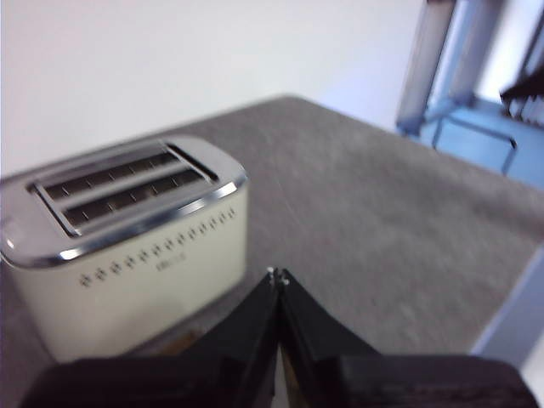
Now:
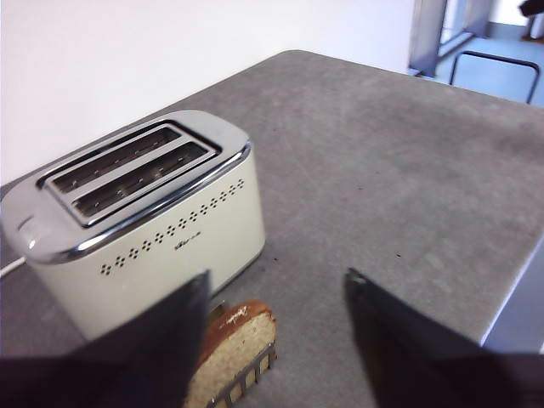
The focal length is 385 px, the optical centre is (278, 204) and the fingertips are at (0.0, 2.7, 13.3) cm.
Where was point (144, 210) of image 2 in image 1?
[133, 227]
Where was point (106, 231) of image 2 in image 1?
[93, 243]
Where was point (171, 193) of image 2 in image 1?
[162, 214]
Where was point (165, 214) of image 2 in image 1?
[154, 234]
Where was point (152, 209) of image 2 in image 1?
[142, 227]
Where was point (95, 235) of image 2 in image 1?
[80, 246]
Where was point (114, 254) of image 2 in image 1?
[97, 267]
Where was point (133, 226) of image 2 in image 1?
[121, 242]
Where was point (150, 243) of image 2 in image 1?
[135, 261]
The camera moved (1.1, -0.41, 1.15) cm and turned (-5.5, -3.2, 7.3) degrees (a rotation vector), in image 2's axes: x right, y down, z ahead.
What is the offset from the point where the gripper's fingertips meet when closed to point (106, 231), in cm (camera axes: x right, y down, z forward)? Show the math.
In image 1: (93, 243)
Lens distortion: small
Corrected for the turn = (93, 243) rotated by (5.5, 3.2, -7.3) degrees = (124, 227)
Disparity in x = 124 - 106 = 18 px
Pixels from centre = 124 - 278 = -154 px
Depth = (focal length * move right - pixels from centre * move ahead) / disparity = (385 * 1.1 - (-154) * 1.15) / 18 = (423.5 - (-177.1)) / 18 = 600.6 / 18 = 33.4 cm
Right of the camera = (x - centre x) * depth / focal length = (106 - 278) * 33.4 / 385 = -14.9 cm
Down from the camera = (y - centre y) * depth / focal length = (231 - 204) * 33.4 / 385 = 2.3 cm
Offset = (right, down, depth) - fingertips = (-14.9, 2.3, 33.4) - (0.0, 2.7, 13.3) = (-14.9, -0.4, 20.1) cm
Would the fingertips close on that exact spot? no
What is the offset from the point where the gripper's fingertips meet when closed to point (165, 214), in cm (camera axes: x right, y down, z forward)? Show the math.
In image 1: (154, 234)
Lens distortion: small
Corrected for the turn = (154, 234) rotated by (5.5, 3.2, -7.3) degrees = (180, 211)
Disparity in x = 180 - 165 = 15 px
Pixels from centre = 180 - 278 = -98 px
Depth = (focal length * move right - pixels from centre * move ahead) / disparity = (385 * 1.1 - (-98) * 1.15) / 15 = (423.5 - (-112.7)) / 15 = 536.2 / 15 = 35.7 cm
Right of the camera = (x - centre x) * depth / focal length = (165 - 278) * 35.7 / 385 = -10.5 cm
Down from the camera = (y - centre y) * depth / focal length = (214 - 204) * 35.7 / 385 = 0.9 cm
Offset = (right, down, depth) - fingertips = (-10.5, 0.9, 35.7) - (0.0, 2.7, 13.3) = (-10.5, -1.8, 22.4) cm
Would the fingertips close on that exact spot? no
